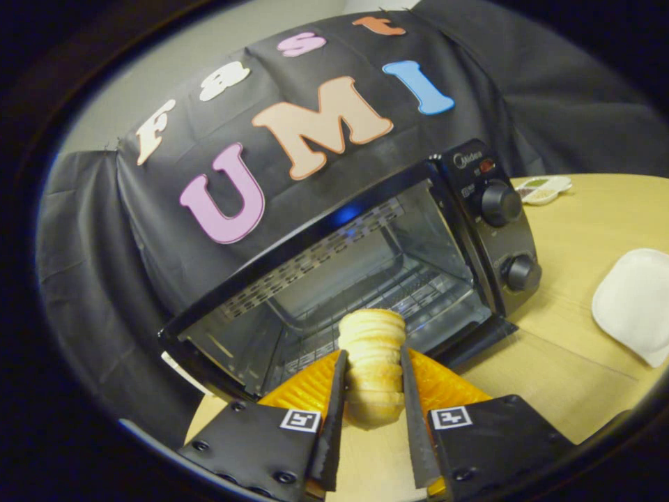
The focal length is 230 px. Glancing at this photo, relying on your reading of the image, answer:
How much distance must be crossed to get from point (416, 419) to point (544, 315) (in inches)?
8.38

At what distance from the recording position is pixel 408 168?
151 mm

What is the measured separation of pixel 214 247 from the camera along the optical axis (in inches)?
29.06

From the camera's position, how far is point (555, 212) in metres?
0.284

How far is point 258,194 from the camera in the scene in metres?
0.684

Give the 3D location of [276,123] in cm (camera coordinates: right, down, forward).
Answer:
(-20.9, -46.8, 61.1)

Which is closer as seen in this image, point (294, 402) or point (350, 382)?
point (294, 402)

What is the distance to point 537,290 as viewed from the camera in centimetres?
18.8

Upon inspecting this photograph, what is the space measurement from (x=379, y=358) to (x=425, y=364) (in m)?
0.028

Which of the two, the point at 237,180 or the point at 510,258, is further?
the point at 237,180

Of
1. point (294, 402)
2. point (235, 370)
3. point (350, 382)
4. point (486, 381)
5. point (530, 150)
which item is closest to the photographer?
point (294, 402)

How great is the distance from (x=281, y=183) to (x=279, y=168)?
0.055 metres

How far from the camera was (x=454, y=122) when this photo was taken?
0.575m

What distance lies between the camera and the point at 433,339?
195 mm

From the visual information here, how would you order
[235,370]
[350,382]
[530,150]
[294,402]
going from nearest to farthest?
[294,402] → [350,382] → [235,370] → [530,150]

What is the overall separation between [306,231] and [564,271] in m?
0.309

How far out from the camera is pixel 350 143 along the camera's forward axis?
625 mm

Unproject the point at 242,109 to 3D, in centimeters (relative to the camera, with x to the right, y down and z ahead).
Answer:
(-36.5, -57.9, 61.4)

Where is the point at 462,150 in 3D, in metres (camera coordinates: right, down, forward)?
(0.093, -0.090, 0.138)

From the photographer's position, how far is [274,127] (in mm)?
615

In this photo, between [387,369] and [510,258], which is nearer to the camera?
[387,369]

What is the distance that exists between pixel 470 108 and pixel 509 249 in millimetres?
774

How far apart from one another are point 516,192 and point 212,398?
647 mm
